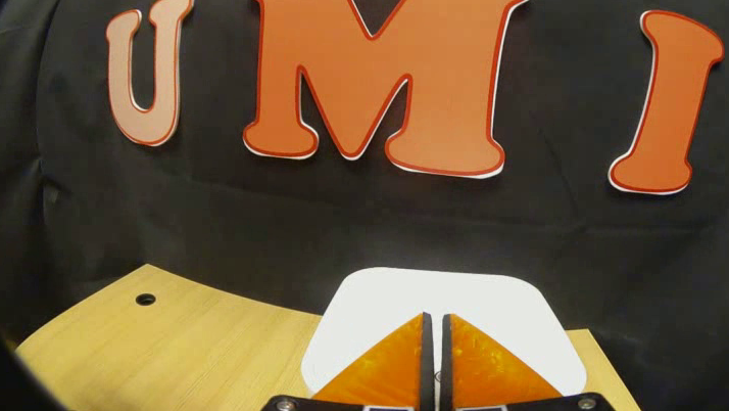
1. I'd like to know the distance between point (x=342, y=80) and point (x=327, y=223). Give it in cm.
22.5 cm
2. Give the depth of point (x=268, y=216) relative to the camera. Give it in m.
0.496 m
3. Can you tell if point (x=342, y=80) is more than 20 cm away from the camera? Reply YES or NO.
YES
